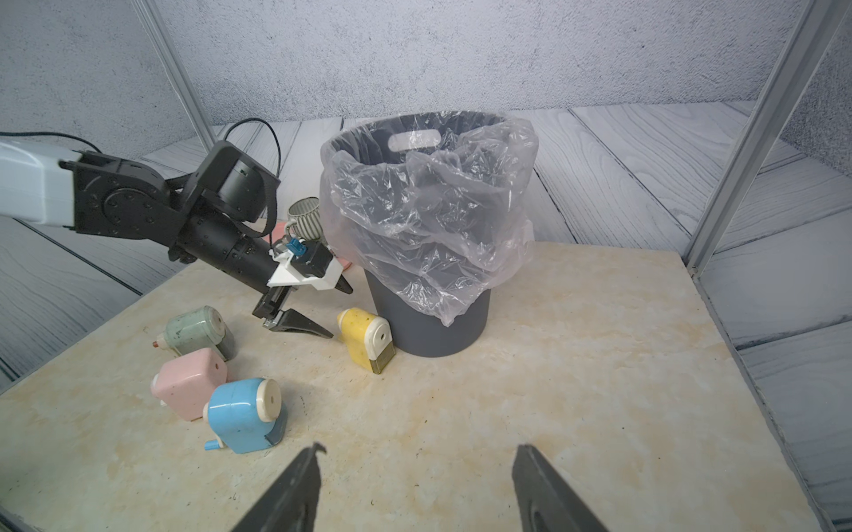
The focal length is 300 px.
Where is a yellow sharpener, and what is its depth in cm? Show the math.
Location: (365, 329)
Edge pixels: (360, 308), (374, 373)
Apparent size = √((374 − 360)² + (373 − 308)²) = 66 px
Actual size ≈ 9.4 cm
Distance = focal length × actual size / apparent size = 300 × 9.4 / 66 = 42.7 cm
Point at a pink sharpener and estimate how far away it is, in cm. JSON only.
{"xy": [187, 379], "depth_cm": 38.2}
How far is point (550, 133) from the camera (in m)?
0.568
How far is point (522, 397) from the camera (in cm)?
39.5
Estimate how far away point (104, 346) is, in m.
0.538
